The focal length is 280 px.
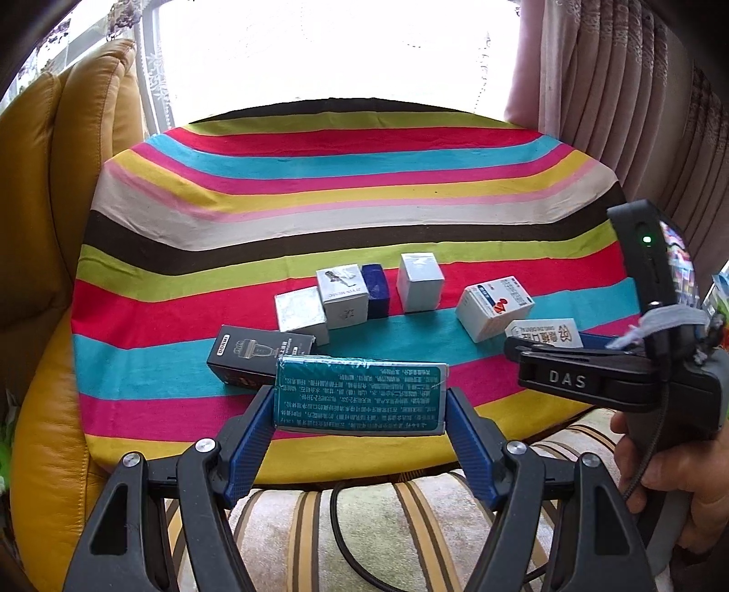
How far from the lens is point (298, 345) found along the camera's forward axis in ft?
0.670

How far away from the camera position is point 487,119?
0.500 meters

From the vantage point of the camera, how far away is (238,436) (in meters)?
0.079

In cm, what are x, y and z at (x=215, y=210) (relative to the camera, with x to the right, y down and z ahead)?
(-22.4, -16.4, 37.6)

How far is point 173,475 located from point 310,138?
57.5cm

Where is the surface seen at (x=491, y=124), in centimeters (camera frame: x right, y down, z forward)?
(31.5, -45.5, 50.1)

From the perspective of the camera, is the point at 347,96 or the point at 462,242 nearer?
the point at 462,242

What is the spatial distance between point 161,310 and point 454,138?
2.040ft

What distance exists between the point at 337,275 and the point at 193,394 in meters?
0.171

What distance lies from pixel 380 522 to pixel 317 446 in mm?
81

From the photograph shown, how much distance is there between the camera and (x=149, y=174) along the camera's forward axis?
0.285m

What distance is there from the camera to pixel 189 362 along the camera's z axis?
23.4 cm

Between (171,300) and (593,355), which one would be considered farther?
(171,300)

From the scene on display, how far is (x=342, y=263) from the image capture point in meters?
0.320

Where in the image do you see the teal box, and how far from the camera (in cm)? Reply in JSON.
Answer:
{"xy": [360, 396], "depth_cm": 10.4}

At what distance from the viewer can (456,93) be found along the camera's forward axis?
0.459 metres

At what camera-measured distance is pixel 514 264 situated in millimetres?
332

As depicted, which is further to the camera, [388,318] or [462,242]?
[462,242]
